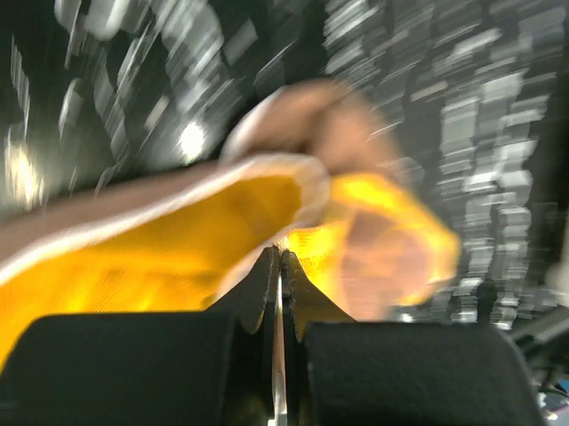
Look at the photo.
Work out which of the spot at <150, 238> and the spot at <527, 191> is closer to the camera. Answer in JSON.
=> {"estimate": "spot at <150, 238>"}
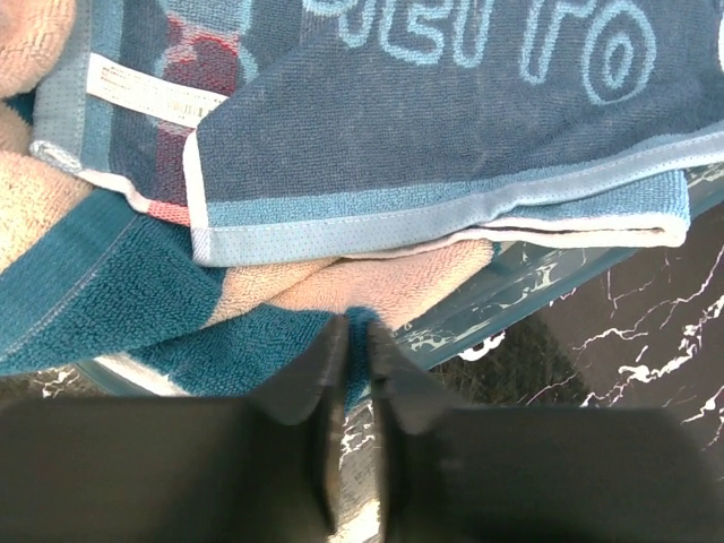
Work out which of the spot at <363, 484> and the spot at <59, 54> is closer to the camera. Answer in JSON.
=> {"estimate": "spot at <59, 54>"}
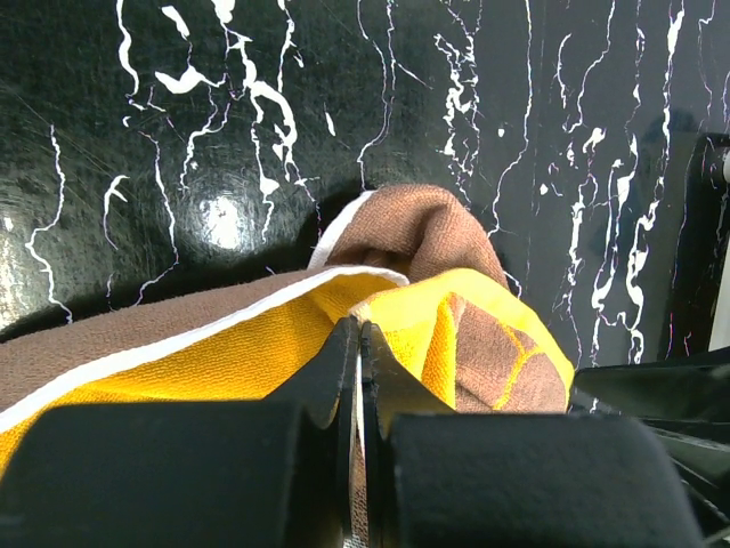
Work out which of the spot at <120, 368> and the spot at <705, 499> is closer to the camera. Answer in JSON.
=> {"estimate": "spot at <120, 368>"}
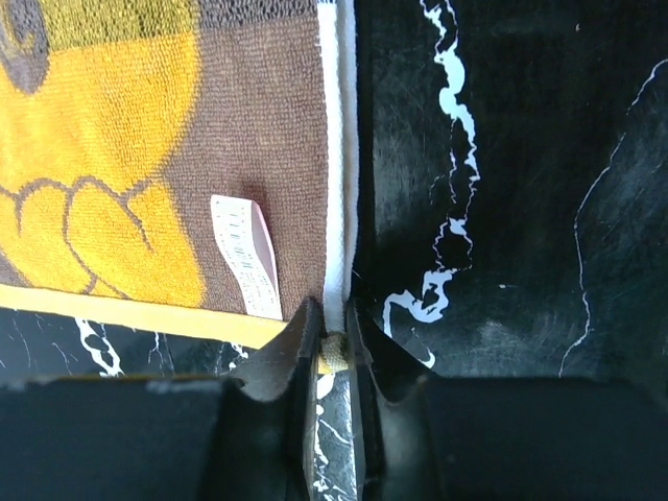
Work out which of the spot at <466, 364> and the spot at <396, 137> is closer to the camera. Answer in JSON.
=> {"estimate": "spot at <396, 137>"}
